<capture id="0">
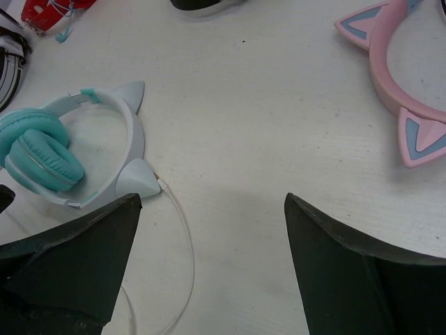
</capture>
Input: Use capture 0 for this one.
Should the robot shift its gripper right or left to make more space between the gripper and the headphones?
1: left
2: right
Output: 2
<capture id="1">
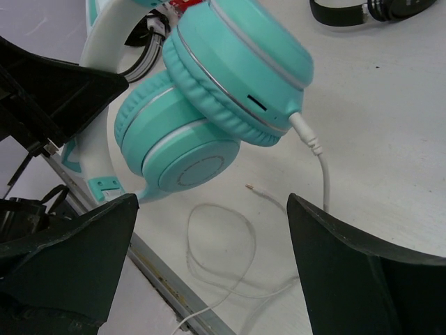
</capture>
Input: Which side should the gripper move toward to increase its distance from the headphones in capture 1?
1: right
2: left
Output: 2
